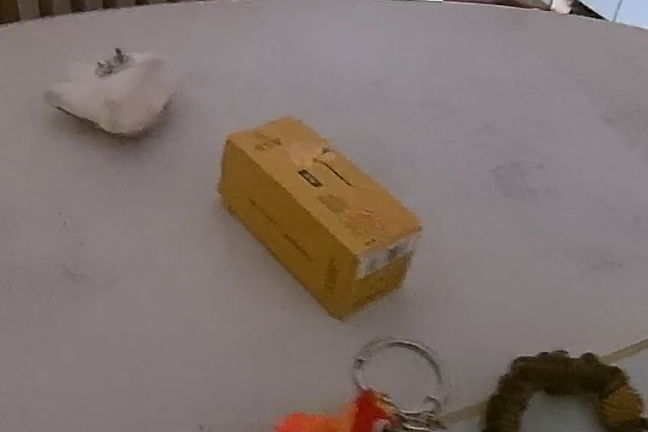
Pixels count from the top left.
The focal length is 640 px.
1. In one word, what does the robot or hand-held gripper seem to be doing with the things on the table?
approaching
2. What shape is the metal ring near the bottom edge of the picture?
a circle
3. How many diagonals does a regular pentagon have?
A regular pentagon has five diagonals.
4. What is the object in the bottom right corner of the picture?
a dark brown, bumpy ring
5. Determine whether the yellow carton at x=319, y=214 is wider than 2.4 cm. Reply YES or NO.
YES
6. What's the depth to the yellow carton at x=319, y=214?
19.8 cm
